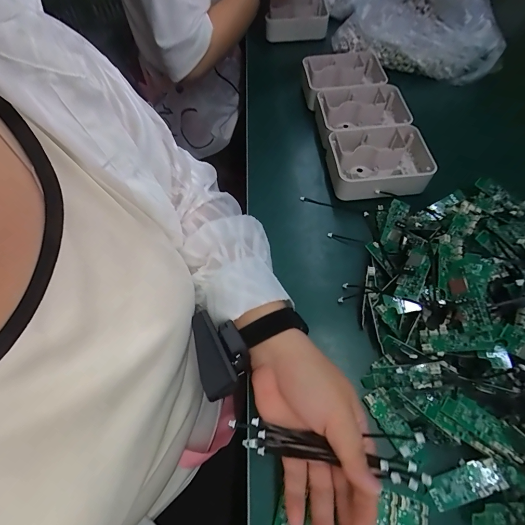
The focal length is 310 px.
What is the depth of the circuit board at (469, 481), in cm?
26.8
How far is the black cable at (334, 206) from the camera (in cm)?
43.3
